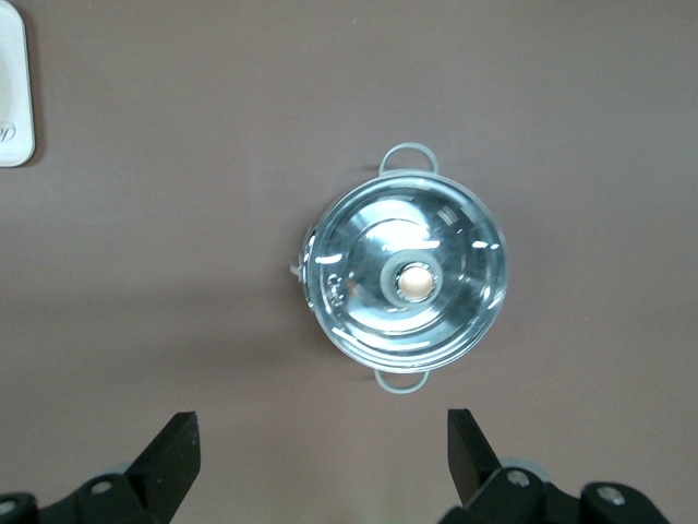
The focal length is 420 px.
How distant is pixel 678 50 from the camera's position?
0.621 m

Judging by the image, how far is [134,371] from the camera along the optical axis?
636 mm

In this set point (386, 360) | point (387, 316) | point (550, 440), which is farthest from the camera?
point (550, 440)

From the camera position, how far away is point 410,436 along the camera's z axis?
2.192ft

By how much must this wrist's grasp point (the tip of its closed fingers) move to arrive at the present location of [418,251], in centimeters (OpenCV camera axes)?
(8.6, -7.3, 31.5)

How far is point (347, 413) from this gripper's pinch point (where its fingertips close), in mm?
525

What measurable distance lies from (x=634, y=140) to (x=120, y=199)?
0.769 m

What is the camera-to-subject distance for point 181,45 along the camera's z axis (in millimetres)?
589

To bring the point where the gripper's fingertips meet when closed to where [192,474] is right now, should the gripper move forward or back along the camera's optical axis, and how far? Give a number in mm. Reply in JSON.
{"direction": "back", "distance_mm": 20}

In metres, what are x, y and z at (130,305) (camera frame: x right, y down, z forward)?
(-0.330, 0.062, 0.625)

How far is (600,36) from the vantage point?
61.4 centimetres

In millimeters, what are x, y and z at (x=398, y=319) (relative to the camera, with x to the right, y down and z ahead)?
(65, 77, 587)

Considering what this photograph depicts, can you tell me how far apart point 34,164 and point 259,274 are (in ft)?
1.161

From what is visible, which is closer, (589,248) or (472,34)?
(472,34)

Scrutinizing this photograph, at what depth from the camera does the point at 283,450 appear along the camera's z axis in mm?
660

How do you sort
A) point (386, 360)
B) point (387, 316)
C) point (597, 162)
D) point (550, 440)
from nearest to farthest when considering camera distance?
point (386, 360) → point (387, 316) → point (597, 162) → point (550, 440)

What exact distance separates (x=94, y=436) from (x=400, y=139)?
2.127 feet

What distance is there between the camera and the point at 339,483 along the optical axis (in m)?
0.671

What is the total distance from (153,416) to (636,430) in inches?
30.46

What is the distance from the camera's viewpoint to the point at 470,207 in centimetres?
51.5

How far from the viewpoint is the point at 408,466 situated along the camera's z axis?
673 mm

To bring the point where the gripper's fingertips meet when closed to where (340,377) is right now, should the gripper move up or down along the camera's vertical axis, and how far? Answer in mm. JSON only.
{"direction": "down", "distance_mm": 115}

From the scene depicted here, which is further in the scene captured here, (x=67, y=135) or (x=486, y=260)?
(x=67, y=135)

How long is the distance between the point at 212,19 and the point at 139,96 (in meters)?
0.150

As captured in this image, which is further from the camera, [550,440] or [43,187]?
[550,440]

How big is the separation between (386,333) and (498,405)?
0.805ft

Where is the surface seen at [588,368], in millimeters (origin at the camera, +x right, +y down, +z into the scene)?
(378, 167, 669)
